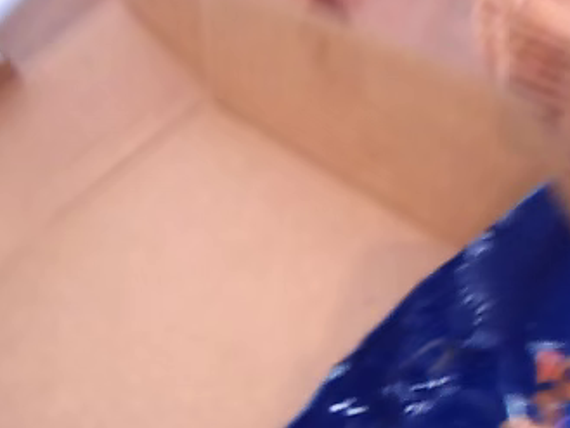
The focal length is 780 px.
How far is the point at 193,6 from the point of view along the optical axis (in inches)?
12.75

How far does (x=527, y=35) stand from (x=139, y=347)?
0.155 metres

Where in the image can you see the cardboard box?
(134, 276)

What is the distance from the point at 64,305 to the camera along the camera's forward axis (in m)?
0.289

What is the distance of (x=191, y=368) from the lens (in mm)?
252

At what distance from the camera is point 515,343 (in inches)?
7.29

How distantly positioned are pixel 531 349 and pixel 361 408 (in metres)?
0.044

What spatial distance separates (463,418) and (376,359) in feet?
0.082

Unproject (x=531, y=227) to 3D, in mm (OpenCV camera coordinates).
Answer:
(59, 3, 187)

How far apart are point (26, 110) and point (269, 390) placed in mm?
188

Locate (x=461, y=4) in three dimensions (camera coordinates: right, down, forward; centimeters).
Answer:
(8.8, -10.4, 40.5)

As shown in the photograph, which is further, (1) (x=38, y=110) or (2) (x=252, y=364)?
(1) (x=38, y=110)

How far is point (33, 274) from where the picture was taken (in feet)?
0.995

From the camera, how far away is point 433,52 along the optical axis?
0.389 m

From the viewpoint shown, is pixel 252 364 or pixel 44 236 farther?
pixel 44 236

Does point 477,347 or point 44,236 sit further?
point 44,236

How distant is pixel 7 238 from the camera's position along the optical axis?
319mm

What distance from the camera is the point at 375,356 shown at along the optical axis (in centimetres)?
18.2
